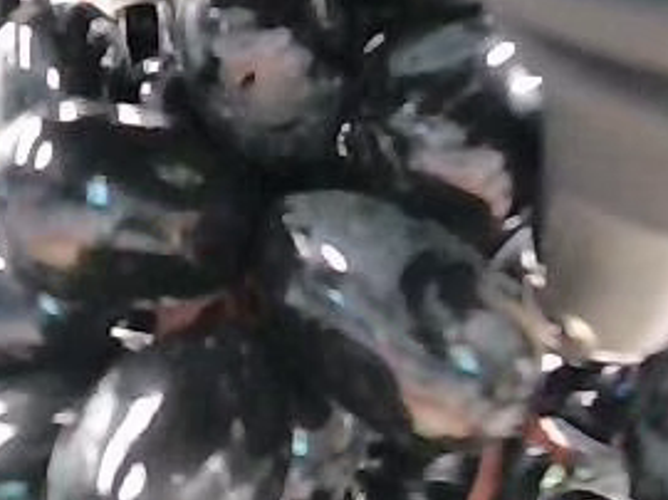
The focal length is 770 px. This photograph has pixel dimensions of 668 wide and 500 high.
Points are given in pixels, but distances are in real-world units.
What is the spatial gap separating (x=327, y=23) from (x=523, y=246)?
0.03m

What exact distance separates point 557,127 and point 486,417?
26 millimetres

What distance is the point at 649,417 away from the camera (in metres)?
0.09

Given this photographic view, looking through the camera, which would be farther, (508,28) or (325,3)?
(325,3)

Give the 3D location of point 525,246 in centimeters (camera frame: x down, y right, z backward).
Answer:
(0.0, 1.9, -8.3)

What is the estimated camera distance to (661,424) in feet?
0.30

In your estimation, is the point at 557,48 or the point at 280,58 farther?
the point at 280,58

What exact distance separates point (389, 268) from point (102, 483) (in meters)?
0.03

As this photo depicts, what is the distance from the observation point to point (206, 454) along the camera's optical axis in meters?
0.07

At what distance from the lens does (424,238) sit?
0.08m

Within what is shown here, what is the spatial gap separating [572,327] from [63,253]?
5.1 cm

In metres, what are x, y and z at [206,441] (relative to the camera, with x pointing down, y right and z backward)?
(0.017, -0.011, -0.066)

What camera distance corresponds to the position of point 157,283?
0.246ft

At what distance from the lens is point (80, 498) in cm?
6.3

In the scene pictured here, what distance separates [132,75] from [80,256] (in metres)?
0.04

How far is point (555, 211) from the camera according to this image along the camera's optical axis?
0.07 meters

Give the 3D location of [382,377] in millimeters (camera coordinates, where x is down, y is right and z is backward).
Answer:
(12, 4, -72)

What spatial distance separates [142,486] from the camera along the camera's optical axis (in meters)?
0.06

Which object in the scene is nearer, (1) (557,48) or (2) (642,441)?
(1) (557,48)

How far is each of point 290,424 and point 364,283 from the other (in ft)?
0.05

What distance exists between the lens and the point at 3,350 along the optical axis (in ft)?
0.25
